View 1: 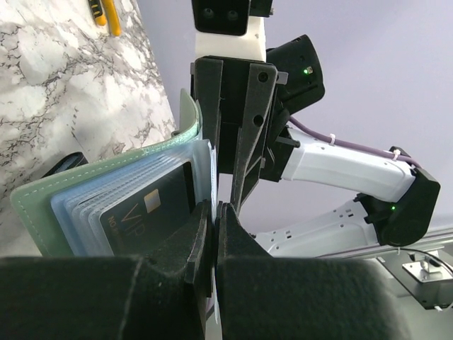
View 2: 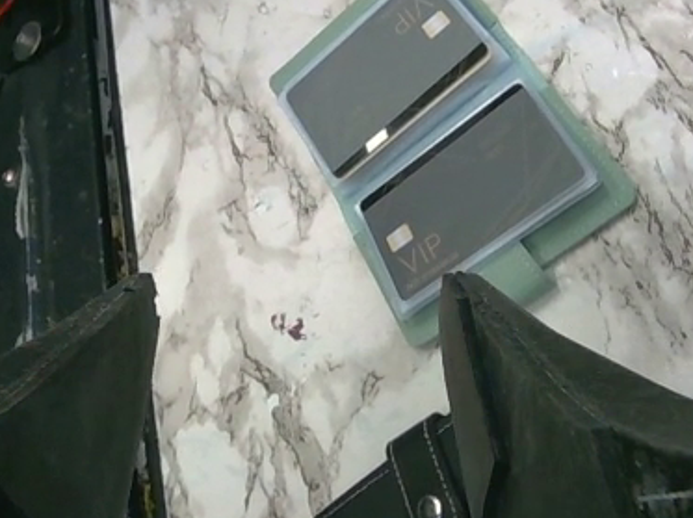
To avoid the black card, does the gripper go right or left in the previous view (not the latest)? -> right
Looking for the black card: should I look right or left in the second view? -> right
